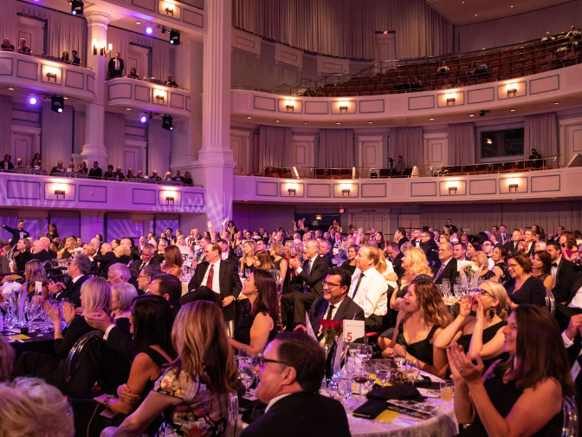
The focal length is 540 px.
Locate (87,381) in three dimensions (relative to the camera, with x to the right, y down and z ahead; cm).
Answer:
(-113, 90, 291)

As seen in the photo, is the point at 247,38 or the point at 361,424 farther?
the point at 247,38

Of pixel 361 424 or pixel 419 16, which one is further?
pixel 419 16

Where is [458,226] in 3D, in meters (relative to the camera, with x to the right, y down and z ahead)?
(6.03, 0.30, 19.77)

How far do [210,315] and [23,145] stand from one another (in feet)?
52.5

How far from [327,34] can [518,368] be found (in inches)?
870

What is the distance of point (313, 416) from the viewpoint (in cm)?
187

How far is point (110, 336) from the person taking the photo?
312 cm

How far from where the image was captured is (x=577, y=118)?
18.1 metres

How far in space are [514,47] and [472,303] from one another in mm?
20112

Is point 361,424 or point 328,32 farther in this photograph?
point 328,32

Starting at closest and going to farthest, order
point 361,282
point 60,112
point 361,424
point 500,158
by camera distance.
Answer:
1. point 361,424
2. point 361,282
3. point 60,112
4. point 500,158

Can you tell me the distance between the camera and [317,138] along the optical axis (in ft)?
70.5

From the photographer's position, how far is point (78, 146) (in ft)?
56.0

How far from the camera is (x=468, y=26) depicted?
23.0 metres

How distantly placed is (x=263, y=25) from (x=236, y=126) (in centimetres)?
421

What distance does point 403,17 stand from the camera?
2323cm

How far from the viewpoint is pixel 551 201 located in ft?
59.6

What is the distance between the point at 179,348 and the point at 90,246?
6.84 metres

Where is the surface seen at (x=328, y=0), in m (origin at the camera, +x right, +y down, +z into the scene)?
(1.57, -9.16, 22.70)

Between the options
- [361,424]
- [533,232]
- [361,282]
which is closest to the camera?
[361,424]

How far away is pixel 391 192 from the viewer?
19.0 m

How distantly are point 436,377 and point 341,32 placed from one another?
71.7 ft
